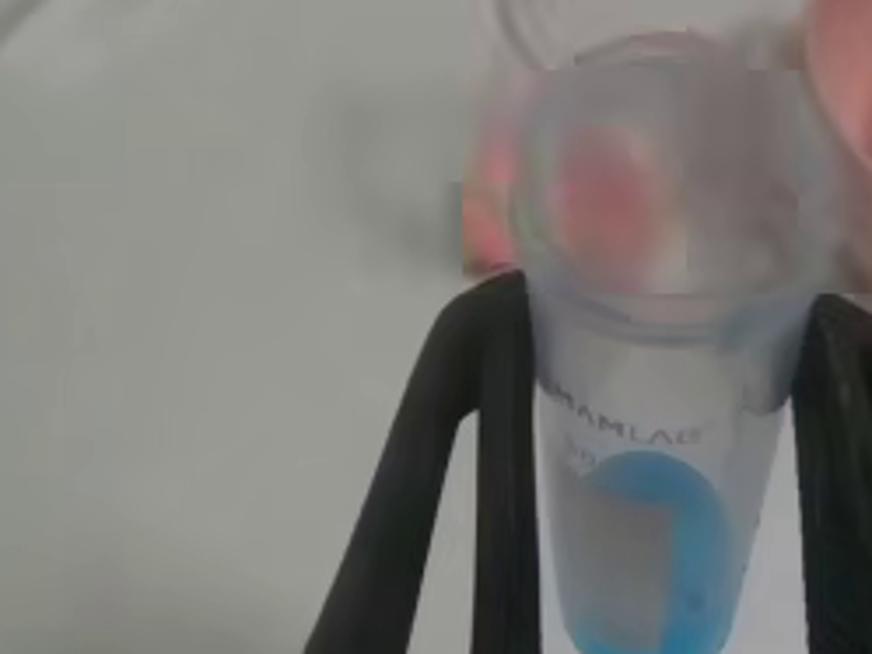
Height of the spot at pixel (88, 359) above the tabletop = 0.000 m.
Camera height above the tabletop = 0.328 m.
